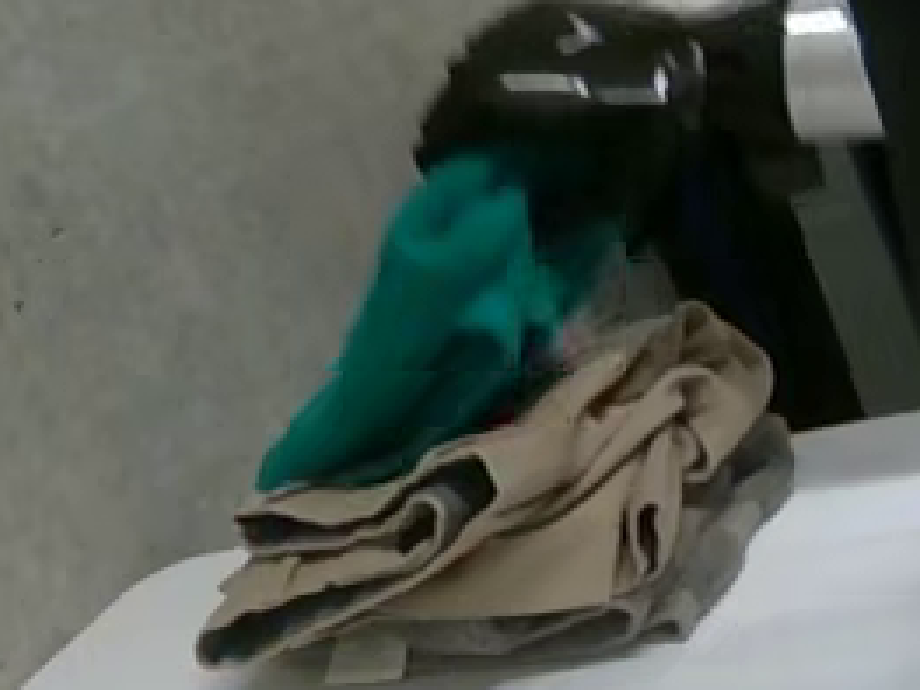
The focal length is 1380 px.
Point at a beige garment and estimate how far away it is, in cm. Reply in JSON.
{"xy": [666, 394], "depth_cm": 60.6}
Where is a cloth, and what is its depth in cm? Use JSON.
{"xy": [473, 295], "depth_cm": 58.0}
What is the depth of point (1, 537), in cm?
88.2
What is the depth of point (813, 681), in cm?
50.5
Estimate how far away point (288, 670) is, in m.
0.709
